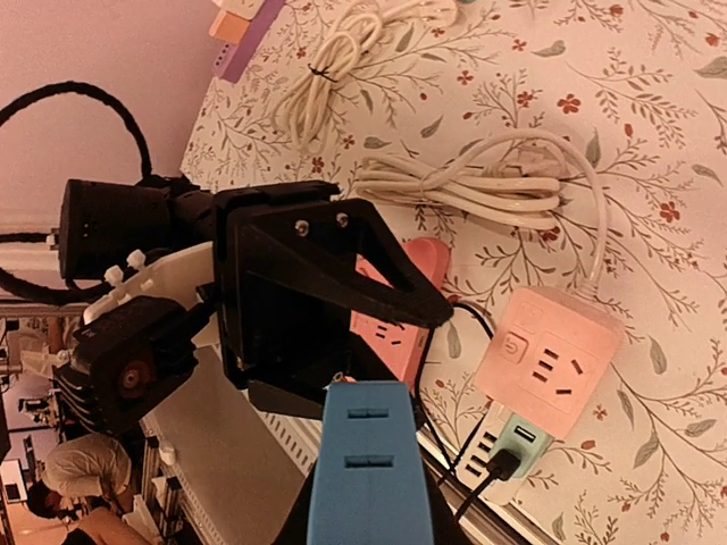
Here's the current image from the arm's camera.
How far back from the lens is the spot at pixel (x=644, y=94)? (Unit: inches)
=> 7.9 inches
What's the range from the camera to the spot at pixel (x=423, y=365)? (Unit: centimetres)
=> 31.0 centimetres
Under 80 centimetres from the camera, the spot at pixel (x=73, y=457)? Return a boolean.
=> false
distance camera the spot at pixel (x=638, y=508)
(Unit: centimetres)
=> 19.3 centimetres
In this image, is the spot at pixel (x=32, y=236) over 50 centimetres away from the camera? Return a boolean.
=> false
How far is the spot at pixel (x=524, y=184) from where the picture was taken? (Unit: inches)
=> 8.8 inches
